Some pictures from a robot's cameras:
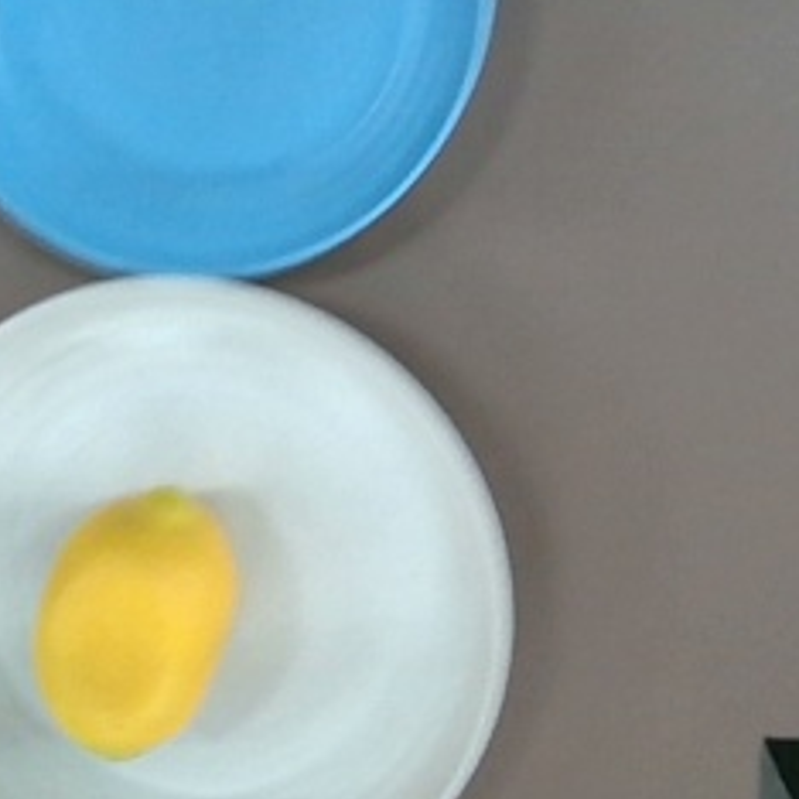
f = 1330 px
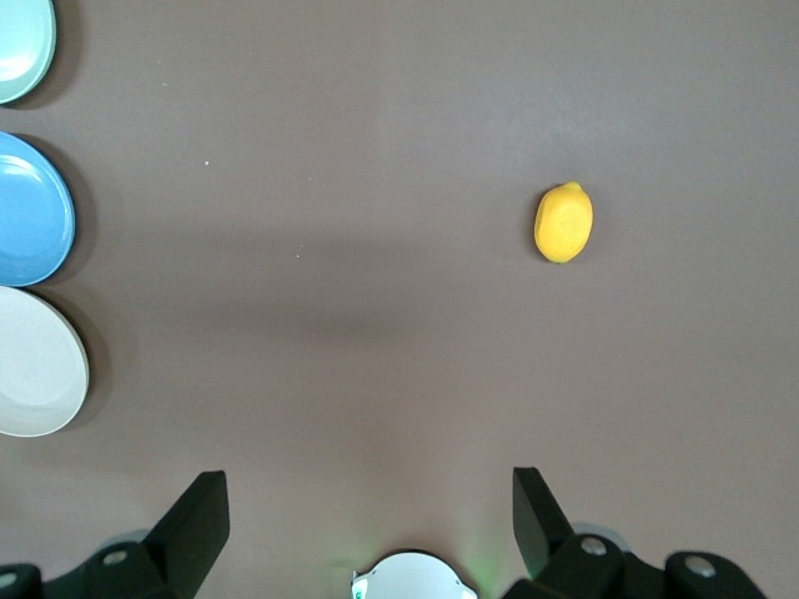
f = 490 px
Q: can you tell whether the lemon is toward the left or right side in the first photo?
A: left
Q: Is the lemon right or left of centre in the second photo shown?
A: right
